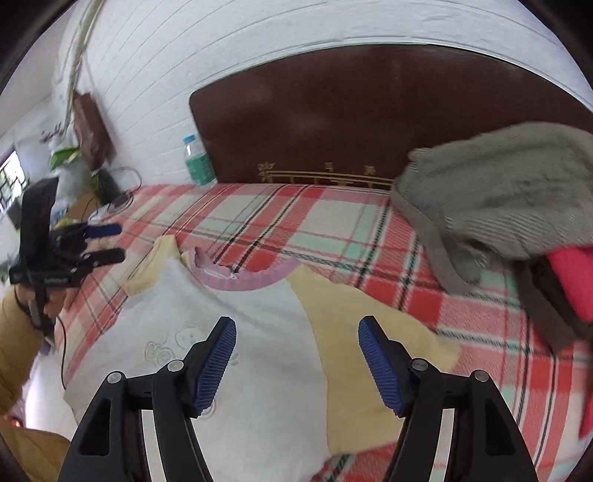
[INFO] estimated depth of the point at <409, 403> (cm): 5.7
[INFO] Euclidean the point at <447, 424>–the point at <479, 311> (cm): 11.8
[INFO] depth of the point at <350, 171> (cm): 37.2
